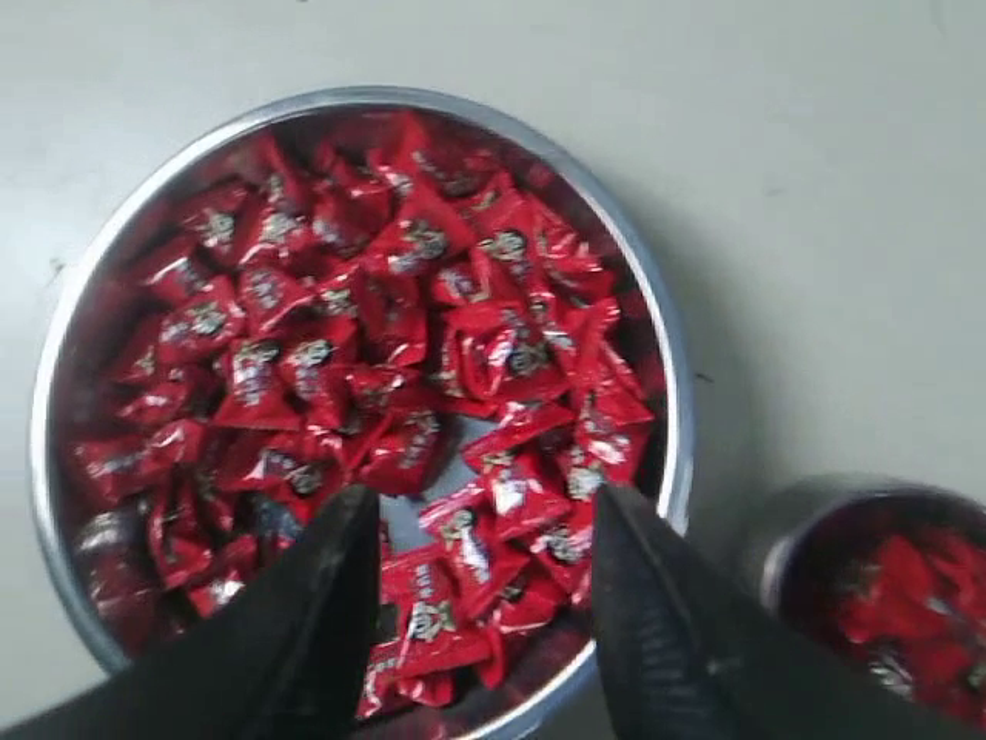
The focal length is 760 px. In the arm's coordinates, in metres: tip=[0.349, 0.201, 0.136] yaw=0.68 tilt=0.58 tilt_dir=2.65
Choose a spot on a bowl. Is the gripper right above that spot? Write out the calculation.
Bowl: pixel (94, 312)
Where the gripper would land: (580, 506)
Gap right in the image ≈ -0.182 m
Gap up in the image ≈ 0.069 m
Image right, in the arm's axes = (cos(yaw), sin(yaw)) = (cos(0.68), sin(0.68)) = (0.778, 0.629)
Image up, in the arm's axes = (-sin(yaw), cos(yaw)) = (-0.629, 0.778)
Move = gap right × image right + gap up × image up = -0.182 × (0.778, 0.629) + 0.069 × (-0.629, 0.778) = (-0.185, -0.061) m
Target = tip + move = (0.349, 0.201) + (-0.185, -0.061) = (0.164, 0.140) m
Length of the move = √((-0.185)² + (-0.061)²) = 0.195 m
Lined up (within 0.02 m)? 0.195 ≥ 0.02, so no
